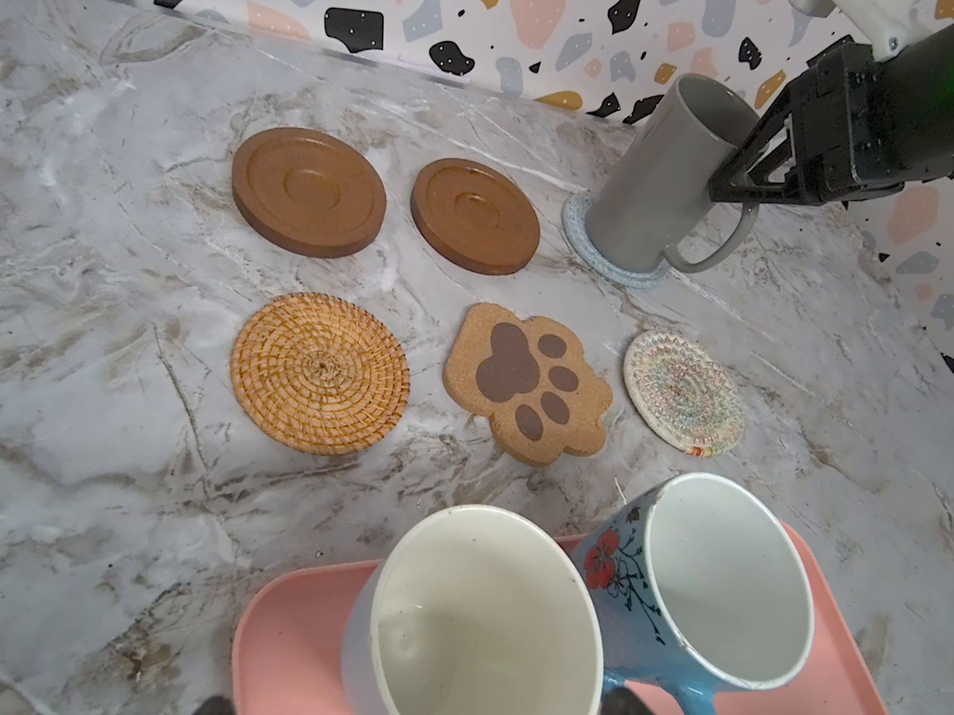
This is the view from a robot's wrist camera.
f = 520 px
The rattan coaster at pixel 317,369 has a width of 10.7 cm.
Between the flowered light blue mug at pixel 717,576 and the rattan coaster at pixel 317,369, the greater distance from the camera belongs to the rattan coaster.
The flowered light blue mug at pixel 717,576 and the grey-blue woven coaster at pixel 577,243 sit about 29.0 cm from each other.
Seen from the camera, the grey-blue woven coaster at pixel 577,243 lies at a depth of 44.1 cm.
